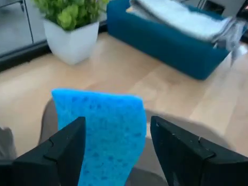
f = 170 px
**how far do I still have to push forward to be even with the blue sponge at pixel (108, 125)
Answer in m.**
0.01 meters.

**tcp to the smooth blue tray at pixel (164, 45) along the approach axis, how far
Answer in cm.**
23 centimeters.

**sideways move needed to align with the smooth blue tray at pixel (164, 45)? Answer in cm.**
Right 11 centimeters.

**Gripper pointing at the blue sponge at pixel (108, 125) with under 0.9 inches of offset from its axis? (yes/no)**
Yes.

